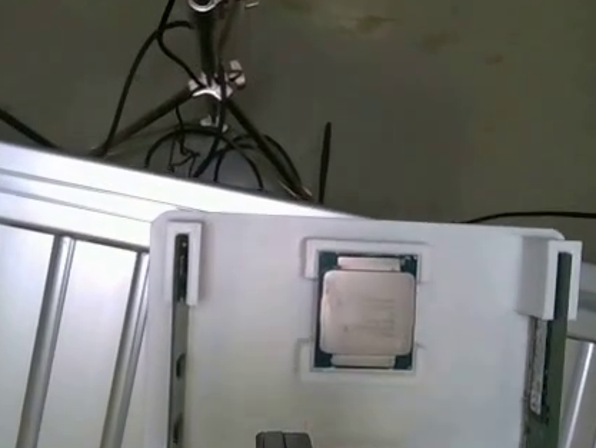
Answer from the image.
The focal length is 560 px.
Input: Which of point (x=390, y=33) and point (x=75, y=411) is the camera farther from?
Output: point (x=390, y=33)
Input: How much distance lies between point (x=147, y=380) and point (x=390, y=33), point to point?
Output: 105.0 cm
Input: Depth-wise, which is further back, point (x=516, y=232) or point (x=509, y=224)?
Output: point (x=509, y=224)
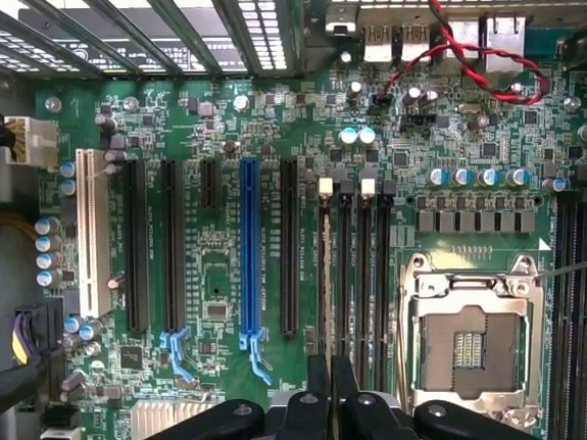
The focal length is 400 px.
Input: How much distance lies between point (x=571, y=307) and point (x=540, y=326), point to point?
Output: 1.9 cm
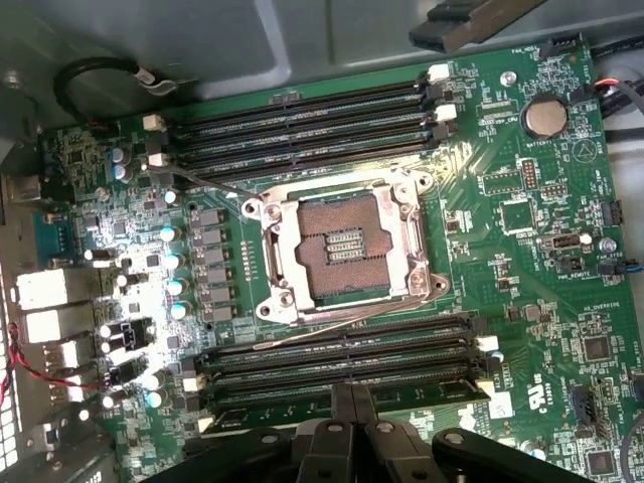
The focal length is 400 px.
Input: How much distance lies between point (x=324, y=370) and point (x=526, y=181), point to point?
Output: 14.7 cm
